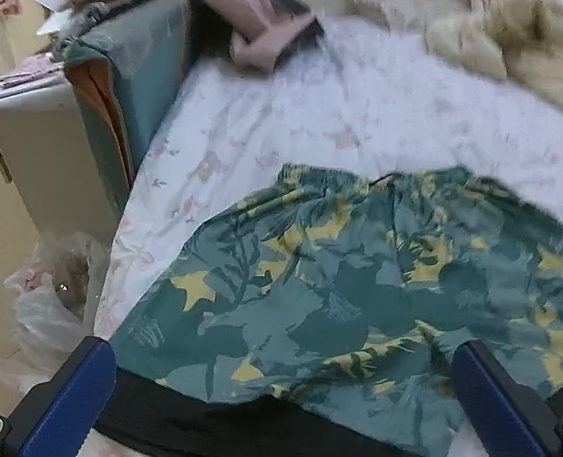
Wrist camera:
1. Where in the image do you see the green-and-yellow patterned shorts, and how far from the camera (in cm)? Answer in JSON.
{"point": [383, 279], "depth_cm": 37.9}
